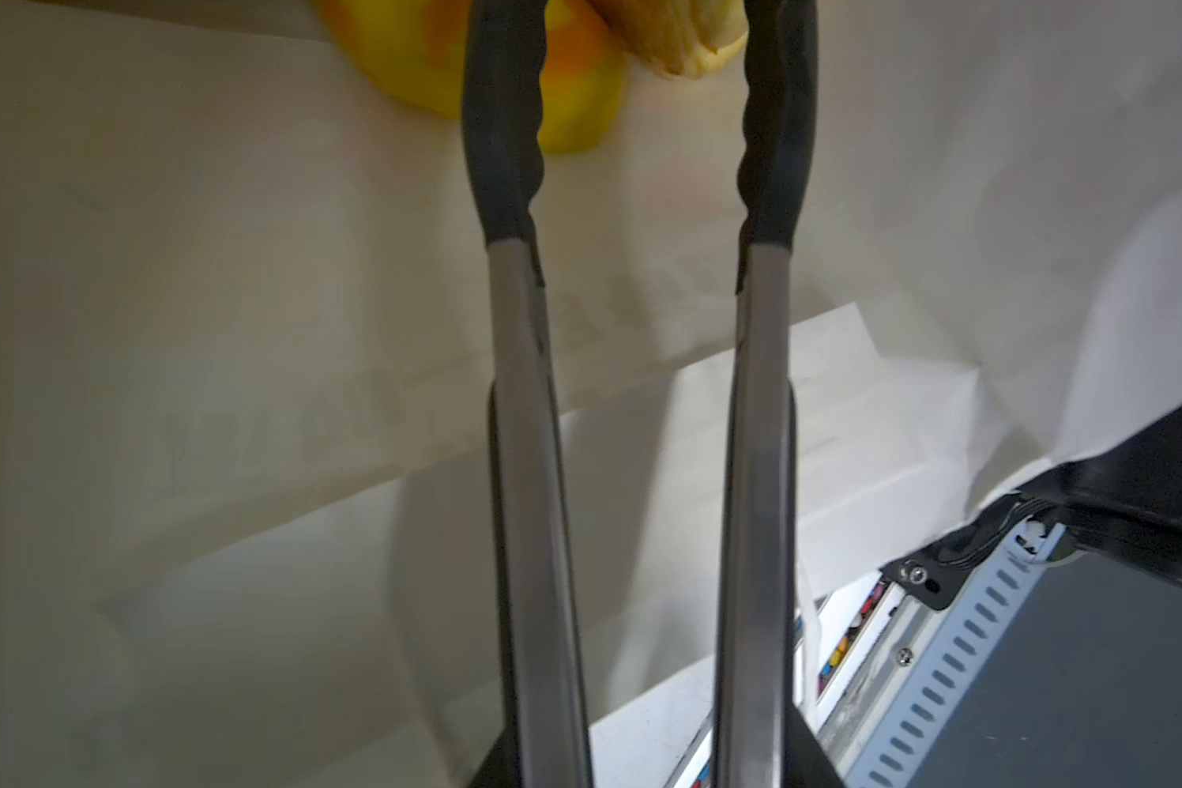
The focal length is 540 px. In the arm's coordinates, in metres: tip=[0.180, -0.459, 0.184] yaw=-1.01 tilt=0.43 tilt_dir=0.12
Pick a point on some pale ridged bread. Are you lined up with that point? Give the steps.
Pale ridged bread: at (645, 13)
Where the gripper would land: (586, 507)
Error right in the picture ≈ 0.010 m
Error up in the picture ≈ 0.148 m
Picture right, in the arm's axes = (cos(yaw), sin(yaw)) = (cos(-1.01), sin(-1.01)) = (0.532, -0.847)
Picture up, in the arm's axes = (-sin(yaw), cos(yaw)) = (0.847, 0.532)
Move = error right * picture right + error up * picture up = 0.010 * (0.532, -0.847) + 0.148 * (0.847, 0.532) = (0.131, 0.070) m
Goal = tip + move = (0.180, -0.459) + (0.131, 0.070) = (0.311, -0.389) m
Distance to move = sqrt(0.131^2 + 0.070^2) = 0.149 m
Lined up (within 0.02 m)? 0.149 >= 0.02, so no
